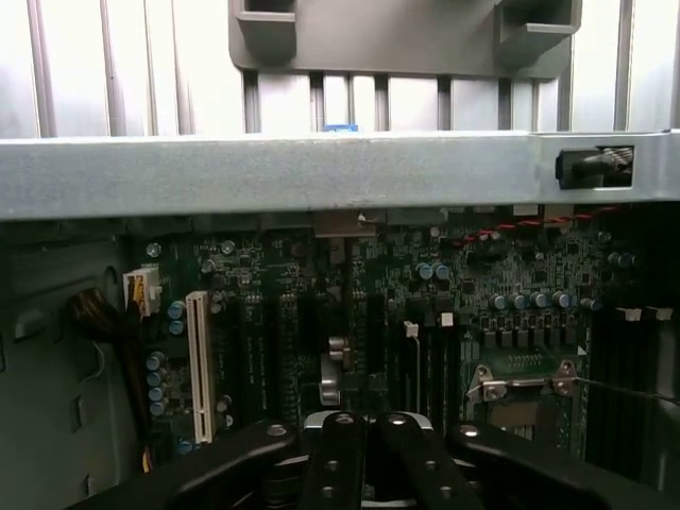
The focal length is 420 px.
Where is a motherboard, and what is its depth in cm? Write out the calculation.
Position in the image: (449, 316)
Endpoints: (148, 332), (589, 331)
Size in the image = sqrt((589 - 148)**2 + (332 - 331)**2) = 441 px
Physical size ~ 27.1 cm
Depth = focal length * physical size / size in the image = 420 * 27.1 / 441 = 25.8 cm
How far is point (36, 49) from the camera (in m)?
0.237
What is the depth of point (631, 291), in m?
0.263
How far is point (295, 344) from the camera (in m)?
0.249
